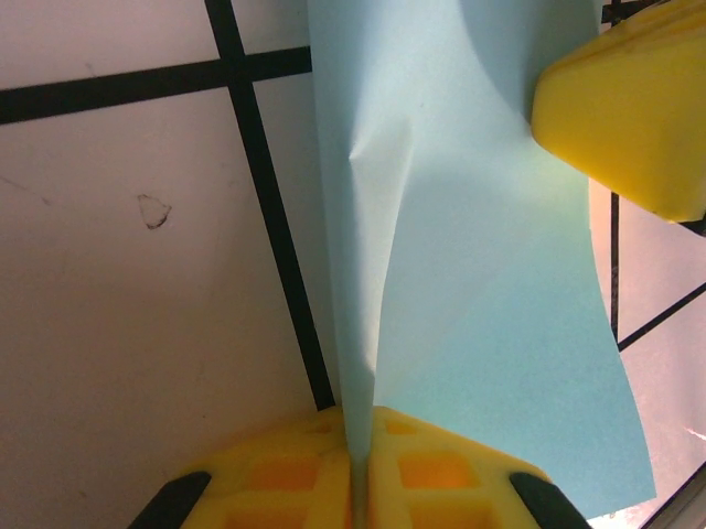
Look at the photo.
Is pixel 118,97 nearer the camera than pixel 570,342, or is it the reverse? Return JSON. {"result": "pixel 118,97"}
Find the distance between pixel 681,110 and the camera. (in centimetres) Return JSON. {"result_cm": 7.3}
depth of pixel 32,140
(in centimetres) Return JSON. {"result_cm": 5.6}
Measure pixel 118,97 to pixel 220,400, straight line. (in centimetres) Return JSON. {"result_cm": 5.1}
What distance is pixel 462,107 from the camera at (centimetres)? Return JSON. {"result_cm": 9.0}
